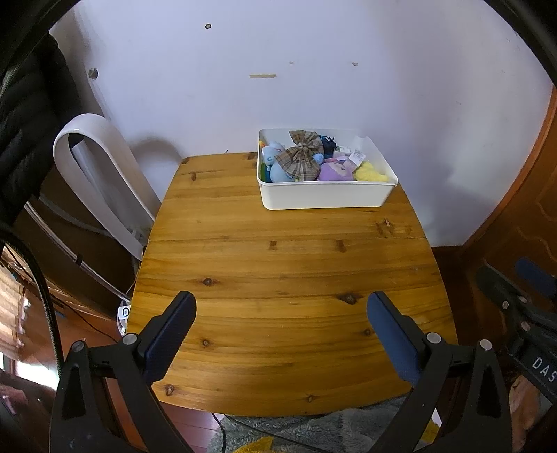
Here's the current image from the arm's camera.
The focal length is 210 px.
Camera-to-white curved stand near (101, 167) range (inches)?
approx. 23 inches

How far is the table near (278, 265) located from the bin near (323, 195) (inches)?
approx. 7 inches

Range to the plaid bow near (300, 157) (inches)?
approx. 17 inches

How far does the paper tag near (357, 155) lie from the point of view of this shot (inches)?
approx. 18 inches

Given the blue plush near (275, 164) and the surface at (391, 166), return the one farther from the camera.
the surface at (391, 166)

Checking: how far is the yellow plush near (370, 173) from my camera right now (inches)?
approx. 18 inches

